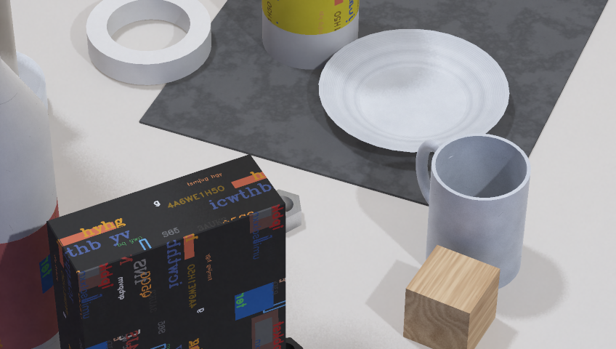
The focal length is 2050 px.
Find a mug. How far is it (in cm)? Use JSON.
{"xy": [475, 217], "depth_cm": 159.4}
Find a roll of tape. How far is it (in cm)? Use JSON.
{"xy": [148, 62], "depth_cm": 182.0}
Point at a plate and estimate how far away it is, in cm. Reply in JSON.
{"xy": [412, 89], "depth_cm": 182.6}
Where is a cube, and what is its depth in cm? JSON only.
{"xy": [450, 301], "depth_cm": 156.7}
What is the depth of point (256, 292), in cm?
147.6
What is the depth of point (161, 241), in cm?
140.1
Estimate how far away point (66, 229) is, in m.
1.41
